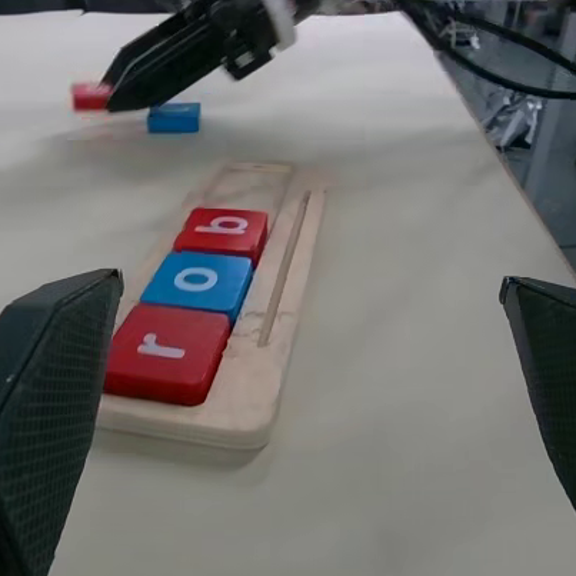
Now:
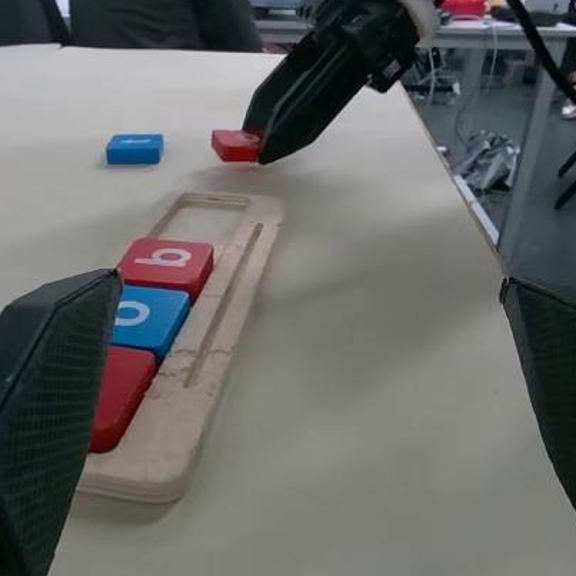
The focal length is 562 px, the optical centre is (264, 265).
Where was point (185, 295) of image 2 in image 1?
[247, 260]
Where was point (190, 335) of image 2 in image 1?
[257, 298]
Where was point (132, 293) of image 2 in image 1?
[197, 260]
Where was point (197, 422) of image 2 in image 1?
[275, 378]
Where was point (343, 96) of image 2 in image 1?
moved
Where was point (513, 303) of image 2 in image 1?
on the gripper
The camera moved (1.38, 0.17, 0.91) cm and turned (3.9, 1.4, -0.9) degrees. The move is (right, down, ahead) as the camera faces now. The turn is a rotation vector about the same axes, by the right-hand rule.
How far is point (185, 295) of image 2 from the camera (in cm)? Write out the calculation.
Same point in image 1: (247, 260)
Lens distortion: small
Without the rotation = (247, 260) rotated by (-3.9, -1.4, 0.9) degrees = (233, 298)
Shift in x = 233 - 185 = 48 px
Pixels from centre = 233 - 264 = -31 px
Depth = (focal length * move right - pixels from centre * move ahead) / shift = (562 * 1.38 - (-31) * 0.91) / 48 = (775.56 - (-28.21)) / 48 = 803.77 / 48 = 16.7 cm
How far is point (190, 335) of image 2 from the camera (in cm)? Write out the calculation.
Same point in image 1: (257, 298)
Lens distortion: small
Without the rotation = (257, 298) rotated by (-3.9, -1.4, 0.9) degrees = (242, 336)
Shift in x = 242 - 190 = 52 px
Pixels from centre = 242 - 264 = -22 px
Depth = (focal length * move right - pixels from centre * move ahead) / shift = (562 * 1.38 - (-22) * 0.91) / 52 = (775.56 - (-20.02)) / 52 = 795.58 / 52 = 15.3 cm
